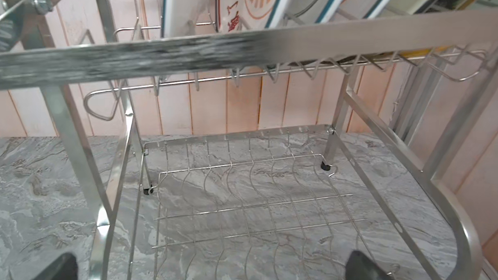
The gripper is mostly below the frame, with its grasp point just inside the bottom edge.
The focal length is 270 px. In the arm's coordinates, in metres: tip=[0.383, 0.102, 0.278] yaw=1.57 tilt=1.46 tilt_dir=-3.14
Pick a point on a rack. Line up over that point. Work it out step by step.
Rack: pixel (271, 199)
Going straight down, the gripper lands: below the picture
Offset right in the picture ≈ 0.089 m
Offset up in the picture ≈ 0.239 m
Picture right, in the arm's axes = (cos(yaw), sin(yaw)) = (cos(1.57), sin(1.57)) = (0.001, 1.000)
Picture up, in the arm's axes = (-sin(yaw), cos(yaw)) = (-1.000, 0.001)
Move = offset right · picture right + offset up · picture up = 0.089 · (0.001, 1.000) + 0.239 · (-1.000, 0.001) = (-0.239, 0.089) m
Goal = tip + move = (0.383, 0.102) + (-0.239, 0.089) = (0.144, 0.191) m
Length of the move = √((-0.239)² + 0.089²) = 0.255 m
Lined up before the move (within 0.02 m)? 0.255 ≥ 0.02, so no
